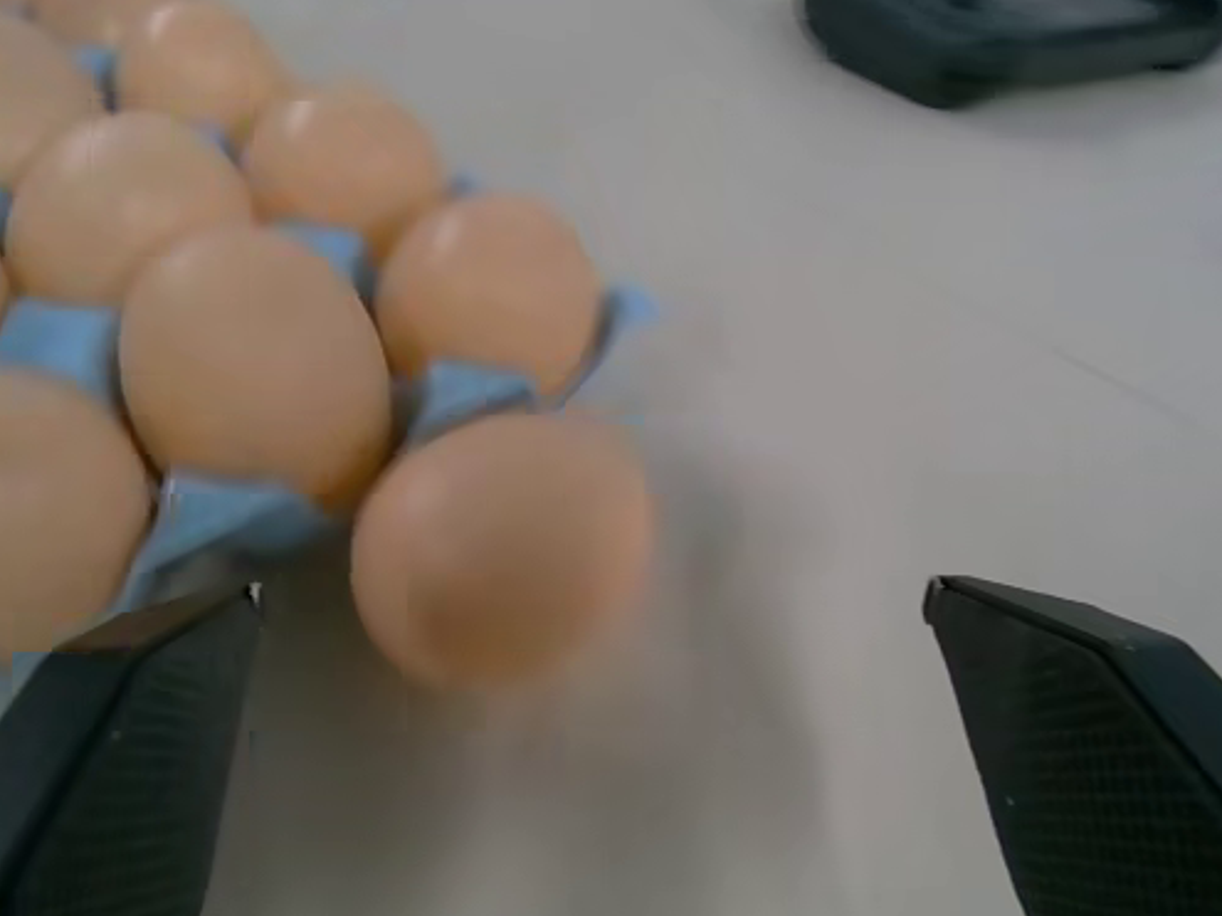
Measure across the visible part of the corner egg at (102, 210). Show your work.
Physical size ≈ 3.7 cm
Edge pixels: (11, 267), (211, 144)
Apparent size = √((211 − 11)² + (267 − 144)²) = 235 px
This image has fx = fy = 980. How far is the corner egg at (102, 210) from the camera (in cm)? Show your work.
Distance from the camera = focal length × physical size / apparent size = 980 × 3.7 / 235 = 15.4 cm
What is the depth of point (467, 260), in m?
0.151
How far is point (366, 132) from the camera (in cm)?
17.2
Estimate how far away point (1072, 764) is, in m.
0.076
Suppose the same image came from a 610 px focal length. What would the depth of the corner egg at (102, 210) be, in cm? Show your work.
Distance from the camera = focal length × physical size / apparent size = 610 × 3.7 / 235 = 9.6 cm
